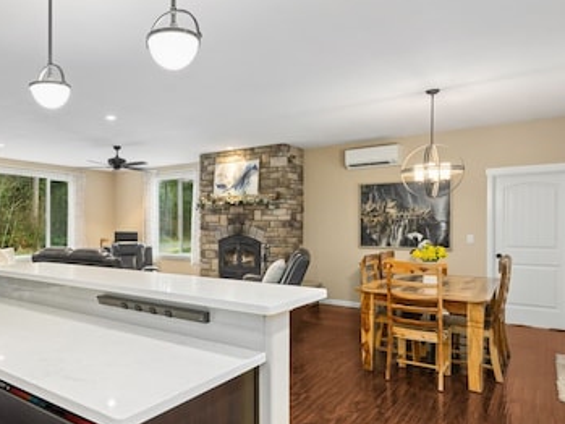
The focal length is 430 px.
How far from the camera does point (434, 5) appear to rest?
2.82m

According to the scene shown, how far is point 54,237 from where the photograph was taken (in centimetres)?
815

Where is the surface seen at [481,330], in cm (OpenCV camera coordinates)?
(147, 93, 368)

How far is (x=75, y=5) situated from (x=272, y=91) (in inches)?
85.9

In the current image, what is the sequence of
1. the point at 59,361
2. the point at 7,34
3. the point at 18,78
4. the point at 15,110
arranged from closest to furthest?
the point at 59,361 < the point at 7,34 < the point at 18,78 < the point at 15,110

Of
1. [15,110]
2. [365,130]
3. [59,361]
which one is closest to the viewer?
[59,361]

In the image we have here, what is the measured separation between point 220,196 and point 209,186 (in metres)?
0.42

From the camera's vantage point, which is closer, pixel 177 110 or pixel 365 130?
pixel 177 110

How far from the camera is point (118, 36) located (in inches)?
112

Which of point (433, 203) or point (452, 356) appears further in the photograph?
point (433, 203)

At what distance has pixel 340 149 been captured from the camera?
23.8 feet

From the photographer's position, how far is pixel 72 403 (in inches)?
37.6

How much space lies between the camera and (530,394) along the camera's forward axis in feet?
12.2

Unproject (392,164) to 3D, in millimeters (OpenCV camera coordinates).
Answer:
(1491, -677, 6748)

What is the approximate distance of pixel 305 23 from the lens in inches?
114

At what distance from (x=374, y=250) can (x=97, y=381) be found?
20.0 ft

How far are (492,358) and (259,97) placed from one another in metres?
3.09

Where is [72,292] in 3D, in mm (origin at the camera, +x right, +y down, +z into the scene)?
(-1037, 395, 1921)

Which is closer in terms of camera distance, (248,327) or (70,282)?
(248,327)

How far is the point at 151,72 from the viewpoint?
355 cm

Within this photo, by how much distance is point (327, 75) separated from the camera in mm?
3922

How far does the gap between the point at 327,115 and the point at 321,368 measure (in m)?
2.87

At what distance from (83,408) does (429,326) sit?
11.0ft
